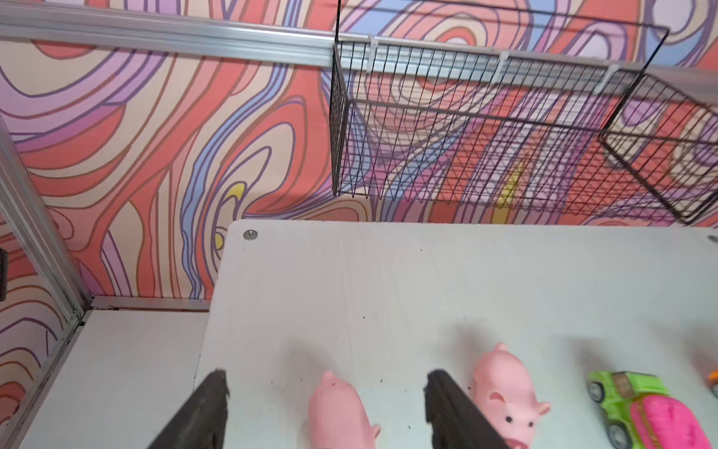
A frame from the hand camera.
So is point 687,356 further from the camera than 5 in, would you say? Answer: yes
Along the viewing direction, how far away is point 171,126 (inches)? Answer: 16.9 in
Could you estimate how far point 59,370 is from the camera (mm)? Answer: 504 mm
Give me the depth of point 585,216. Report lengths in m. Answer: 0.628 m
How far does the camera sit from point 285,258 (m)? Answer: 0.273 m
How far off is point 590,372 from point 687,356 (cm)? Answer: 8.1 cm
